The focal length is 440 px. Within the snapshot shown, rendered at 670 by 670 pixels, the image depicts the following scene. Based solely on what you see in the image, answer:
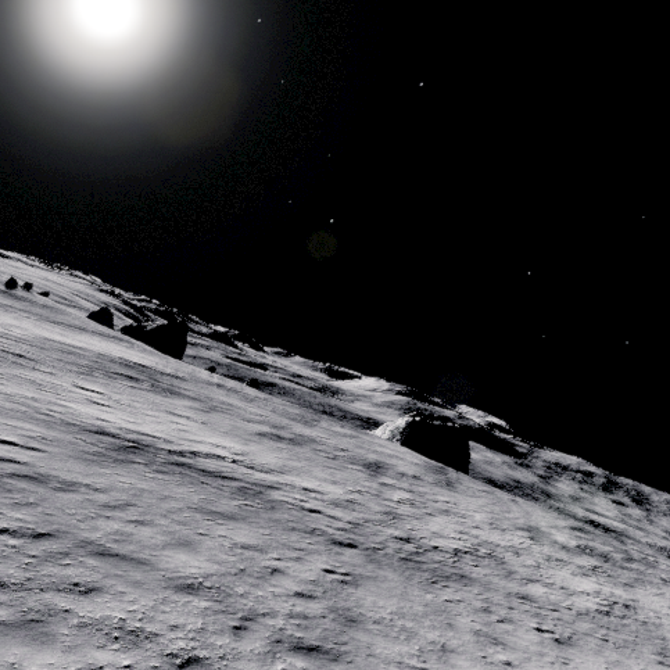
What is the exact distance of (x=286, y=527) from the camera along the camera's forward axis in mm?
14184

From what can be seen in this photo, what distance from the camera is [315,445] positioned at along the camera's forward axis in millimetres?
33896

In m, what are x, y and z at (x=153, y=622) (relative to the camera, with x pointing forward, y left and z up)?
(7.62, 2.80, -4.52)

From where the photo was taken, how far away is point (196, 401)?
34391mm

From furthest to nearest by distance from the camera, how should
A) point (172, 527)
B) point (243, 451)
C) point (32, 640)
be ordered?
point (243, 451)
point (172, 527)
point (32, 640)

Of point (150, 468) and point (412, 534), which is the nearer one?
point (150, 468)

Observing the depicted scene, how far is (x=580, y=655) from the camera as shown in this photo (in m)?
12.0

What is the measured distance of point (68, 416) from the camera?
724 inches

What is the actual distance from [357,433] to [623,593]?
107 feet

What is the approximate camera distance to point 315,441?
35896mm

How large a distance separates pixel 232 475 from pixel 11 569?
10.5 m

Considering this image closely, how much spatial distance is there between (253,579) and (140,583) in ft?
8.12

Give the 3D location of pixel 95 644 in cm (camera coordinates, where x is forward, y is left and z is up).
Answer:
(674, 323, -424)

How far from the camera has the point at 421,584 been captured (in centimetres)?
1325

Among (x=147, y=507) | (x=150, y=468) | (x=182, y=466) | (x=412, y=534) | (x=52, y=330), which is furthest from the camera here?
(x=52, y=330)

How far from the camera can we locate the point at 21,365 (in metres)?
25.3

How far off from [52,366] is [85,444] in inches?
587

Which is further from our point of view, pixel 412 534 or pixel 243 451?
pixel 243 451

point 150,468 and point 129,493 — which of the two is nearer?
point 129,493

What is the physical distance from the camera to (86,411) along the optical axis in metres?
20.3

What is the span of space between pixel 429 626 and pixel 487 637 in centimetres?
177

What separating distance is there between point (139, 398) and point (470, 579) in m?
20.9

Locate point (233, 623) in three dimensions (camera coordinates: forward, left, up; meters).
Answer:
(8.30, 1.70, -5.04)
